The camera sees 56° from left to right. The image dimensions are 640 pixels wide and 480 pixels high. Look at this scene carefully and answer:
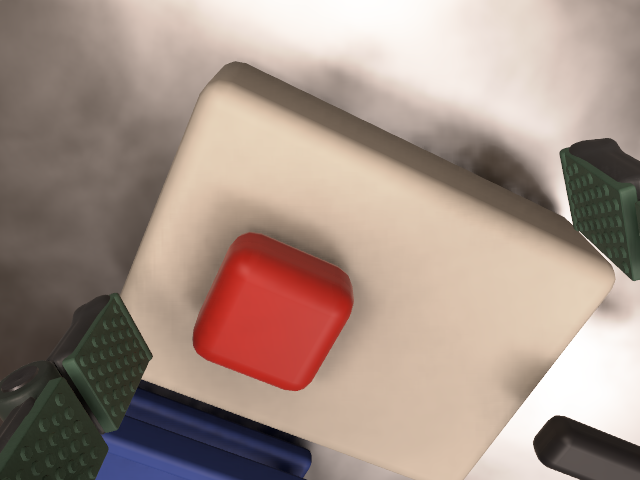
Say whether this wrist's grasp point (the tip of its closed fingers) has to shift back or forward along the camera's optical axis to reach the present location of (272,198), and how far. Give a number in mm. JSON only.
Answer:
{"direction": "forward", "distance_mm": 27}

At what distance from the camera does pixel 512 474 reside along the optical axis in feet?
1.060

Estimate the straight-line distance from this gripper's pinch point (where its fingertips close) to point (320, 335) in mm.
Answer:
30

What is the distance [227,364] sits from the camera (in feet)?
0.646

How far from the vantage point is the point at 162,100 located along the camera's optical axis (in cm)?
24.0

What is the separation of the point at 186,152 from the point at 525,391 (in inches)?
6.06

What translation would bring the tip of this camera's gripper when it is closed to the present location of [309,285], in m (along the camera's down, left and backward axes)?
(0.007, 0.009, -0.015)

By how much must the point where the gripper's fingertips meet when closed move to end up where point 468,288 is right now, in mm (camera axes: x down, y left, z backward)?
(10, -46, -41)

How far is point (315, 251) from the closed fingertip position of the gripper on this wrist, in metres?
0.036

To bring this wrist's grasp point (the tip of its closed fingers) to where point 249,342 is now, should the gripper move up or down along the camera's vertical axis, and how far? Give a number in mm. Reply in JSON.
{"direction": "down", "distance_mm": 25}

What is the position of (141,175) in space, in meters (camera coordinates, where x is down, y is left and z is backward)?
(-0.027, 0.075, -0.253)

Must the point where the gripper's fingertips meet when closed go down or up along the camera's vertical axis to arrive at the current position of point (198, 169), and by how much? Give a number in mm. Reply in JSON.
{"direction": "up", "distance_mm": 30}

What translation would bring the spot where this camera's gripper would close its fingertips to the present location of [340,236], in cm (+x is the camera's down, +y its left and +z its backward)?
(-0.9, -0.1, -3.3)

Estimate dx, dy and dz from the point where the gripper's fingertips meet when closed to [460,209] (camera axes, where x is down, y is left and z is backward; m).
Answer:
(-0.018, -0.041, -0.030)

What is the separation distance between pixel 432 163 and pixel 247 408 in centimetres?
11.7

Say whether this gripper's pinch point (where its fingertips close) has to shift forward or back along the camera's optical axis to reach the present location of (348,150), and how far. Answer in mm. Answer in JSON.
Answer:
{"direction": "forward", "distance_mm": 23}

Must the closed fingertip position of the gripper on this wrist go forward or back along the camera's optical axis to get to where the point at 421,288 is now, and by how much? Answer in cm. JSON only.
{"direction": "forward", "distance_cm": 4.1}

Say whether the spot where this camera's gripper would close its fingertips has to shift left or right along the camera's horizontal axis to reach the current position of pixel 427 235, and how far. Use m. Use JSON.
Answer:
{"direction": "right", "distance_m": 0.030}

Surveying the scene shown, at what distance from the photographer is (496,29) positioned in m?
0.230

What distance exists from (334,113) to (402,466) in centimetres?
14.4
